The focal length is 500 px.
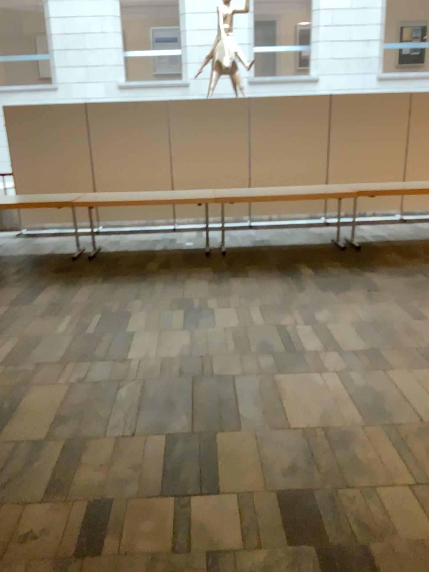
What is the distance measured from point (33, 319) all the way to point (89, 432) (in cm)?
192

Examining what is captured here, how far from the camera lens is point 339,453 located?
2.39m

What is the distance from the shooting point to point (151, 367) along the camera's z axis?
3.31 m

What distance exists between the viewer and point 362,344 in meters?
3.58

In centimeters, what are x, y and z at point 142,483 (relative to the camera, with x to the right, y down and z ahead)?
(-32, 89, 223)

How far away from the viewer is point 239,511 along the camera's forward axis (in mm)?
2049

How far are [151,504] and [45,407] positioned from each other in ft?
3.49

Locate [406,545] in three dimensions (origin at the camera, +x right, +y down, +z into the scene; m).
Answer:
(0.72, 0.98, 1.87)

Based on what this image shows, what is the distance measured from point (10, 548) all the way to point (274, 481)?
1.11 metres

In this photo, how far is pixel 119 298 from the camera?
15.5ft

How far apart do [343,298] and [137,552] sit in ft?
10.4

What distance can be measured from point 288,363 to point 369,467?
1108 mm

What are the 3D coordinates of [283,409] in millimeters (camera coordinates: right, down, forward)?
(387, 693, 2779)

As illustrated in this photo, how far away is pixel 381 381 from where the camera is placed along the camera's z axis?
10.00 ft

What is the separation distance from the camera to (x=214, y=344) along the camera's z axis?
12.0ft

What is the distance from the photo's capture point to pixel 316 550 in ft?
6.08

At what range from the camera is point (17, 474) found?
231 centimetres

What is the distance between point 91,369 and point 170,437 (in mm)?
973
